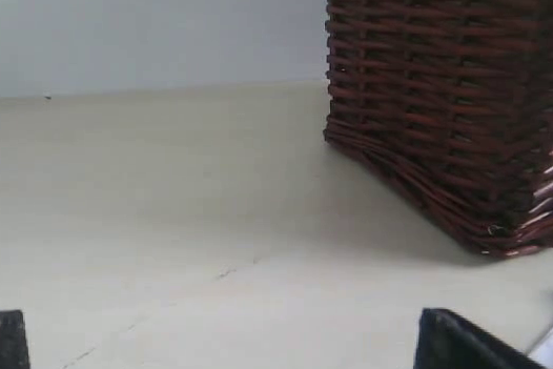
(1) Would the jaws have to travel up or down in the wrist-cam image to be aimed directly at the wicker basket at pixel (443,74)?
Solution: Up.
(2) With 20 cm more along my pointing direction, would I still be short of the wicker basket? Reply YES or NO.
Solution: YES.
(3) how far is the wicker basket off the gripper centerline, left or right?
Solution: Right by 16.6 cm.
